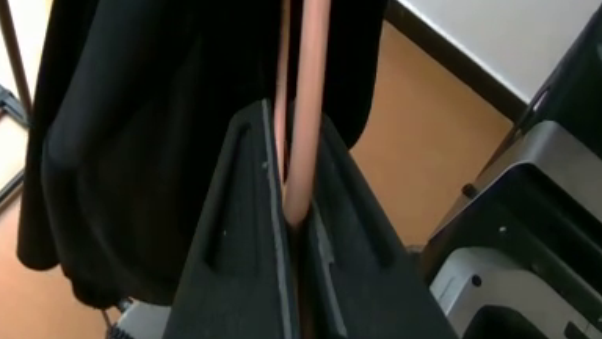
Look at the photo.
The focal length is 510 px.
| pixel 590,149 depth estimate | 437 millimeters. |
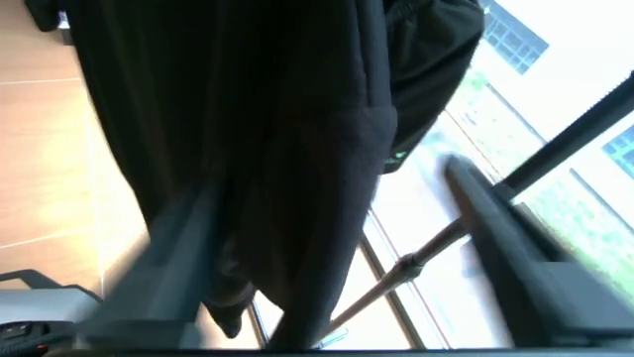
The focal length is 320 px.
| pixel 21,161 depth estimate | 1256 millimeters. |
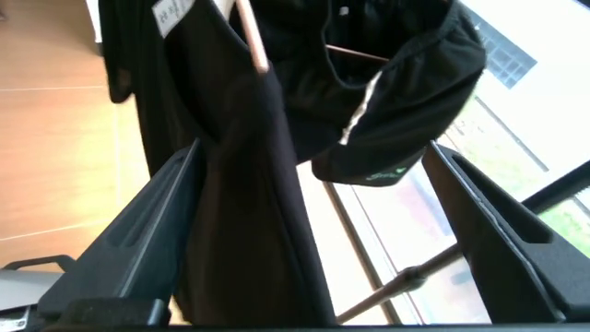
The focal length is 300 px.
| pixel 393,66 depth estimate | 438 millimeters. |
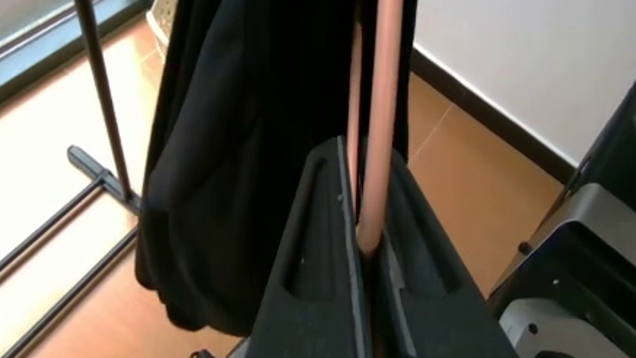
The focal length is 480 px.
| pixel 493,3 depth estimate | 1424 millimeters. |
